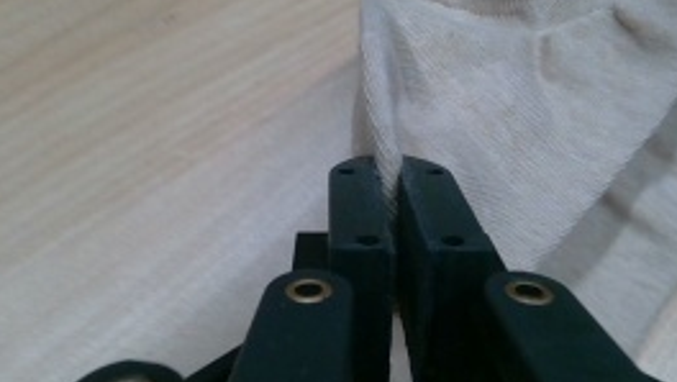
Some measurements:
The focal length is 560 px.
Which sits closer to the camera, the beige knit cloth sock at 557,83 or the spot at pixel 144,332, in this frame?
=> The spot at pixel 144,332, by the look of it.
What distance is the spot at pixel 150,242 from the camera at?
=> It's about 16 centimetres away.
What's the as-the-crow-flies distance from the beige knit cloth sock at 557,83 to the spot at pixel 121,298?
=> roughly 14 centimetres
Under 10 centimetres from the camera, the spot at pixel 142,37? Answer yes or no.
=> no
